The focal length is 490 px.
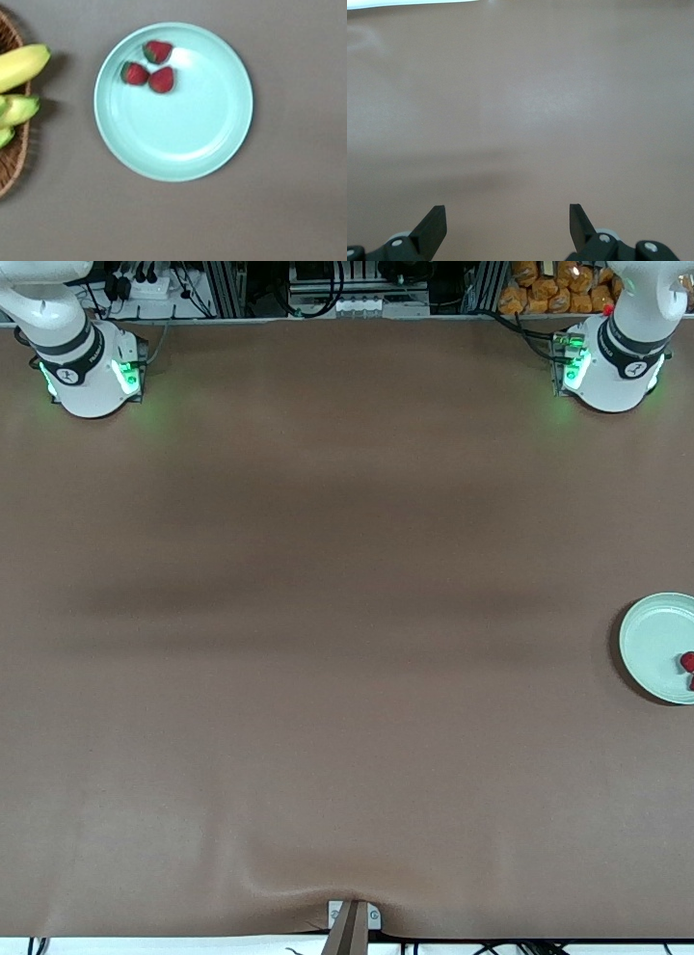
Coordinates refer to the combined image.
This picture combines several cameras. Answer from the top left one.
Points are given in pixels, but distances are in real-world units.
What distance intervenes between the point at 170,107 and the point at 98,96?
90mm

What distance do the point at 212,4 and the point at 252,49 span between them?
7.6 cm

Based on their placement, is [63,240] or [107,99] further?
[63,240]

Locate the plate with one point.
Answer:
(196, 134)

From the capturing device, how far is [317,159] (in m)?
0.628

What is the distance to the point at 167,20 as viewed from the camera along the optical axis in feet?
2.045

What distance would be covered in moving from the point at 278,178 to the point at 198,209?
116mm

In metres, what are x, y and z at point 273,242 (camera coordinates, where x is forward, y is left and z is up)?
(0.653, -0.137, -0.152)

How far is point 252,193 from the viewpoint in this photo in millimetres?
646

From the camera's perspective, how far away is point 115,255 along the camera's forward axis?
0.683m

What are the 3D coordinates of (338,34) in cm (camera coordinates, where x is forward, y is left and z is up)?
(59.9, -21.1, 12.2)

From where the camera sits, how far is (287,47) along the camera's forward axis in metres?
0.610

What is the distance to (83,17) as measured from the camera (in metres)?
0.636

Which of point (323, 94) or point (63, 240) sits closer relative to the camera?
point (323, 94)

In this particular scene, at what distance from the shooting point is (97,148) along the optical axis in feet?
2.172

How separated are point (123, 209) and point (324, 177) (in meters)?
0.273

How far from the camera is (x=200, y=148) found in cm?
63.7
